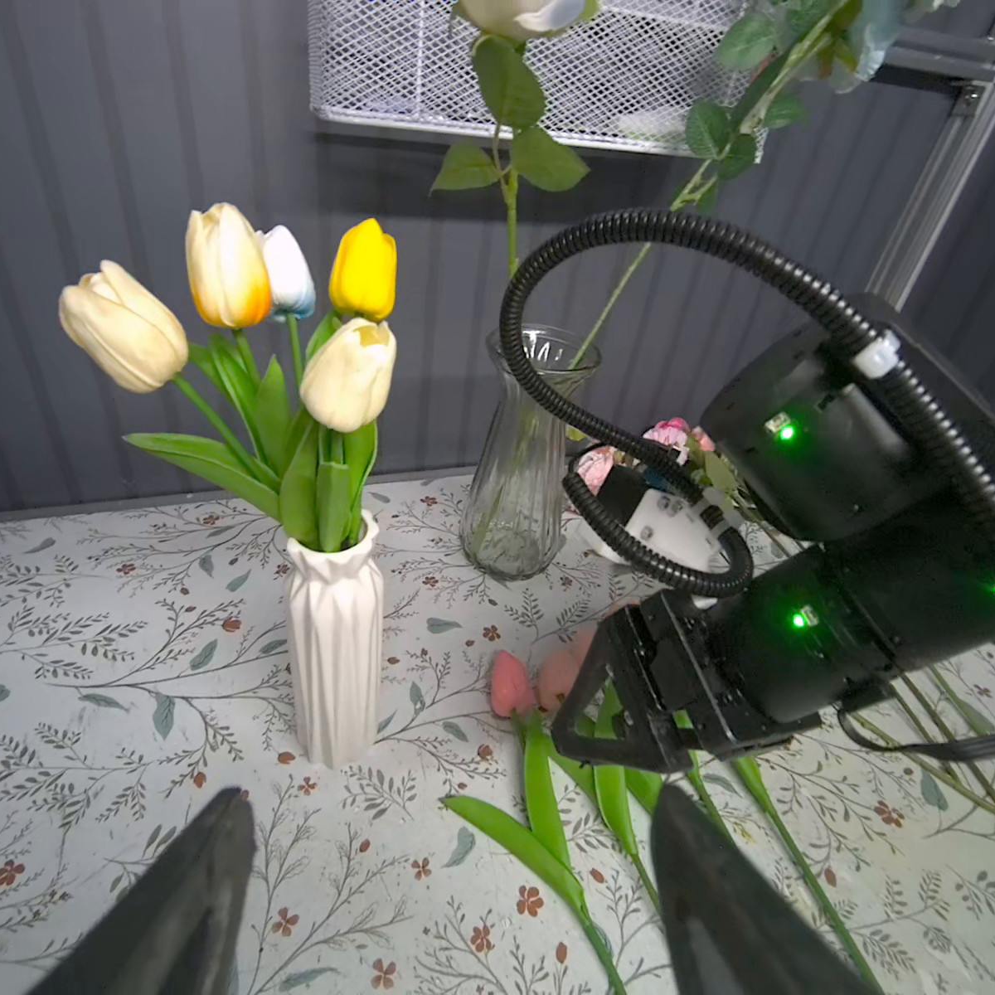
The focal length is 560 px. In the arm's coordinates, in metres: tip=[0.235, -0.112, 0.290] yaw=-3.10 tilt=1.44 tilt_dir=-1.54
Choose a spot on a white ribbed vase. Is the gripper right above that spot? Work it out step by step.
White ribbed vase: at (332, 582)
Where the gripper would land: below the picture
Offset right in the picture ≈ -0.054 m
Offset up in the picture ≈ 0.178 m
Picture right, in the arm's axes = (cos(yaw), sin(yaw)) = (cos(-3.10), sin(-3.10)) = (-0.999, -0.042)
Picture up, in the arm's axes = (-sin(yaw), cos(yaw)) = (0.042, -0.999)
Move = offset right · picture right + offset up · picture up = -0.054 · (-0.999, -0.042) + 0.178 · (0.042, -0.999) = (0.061, -0.176) m
New position = tip + move = (0.235, -0.112) + (0.061, -0.176) = (0.296, -0.288) m
Distance to move = √(0.061² + (-0.176)²) = 0.186 m
Lined up (within 0.02 m)? 0.186 ≥ 0.02, so no
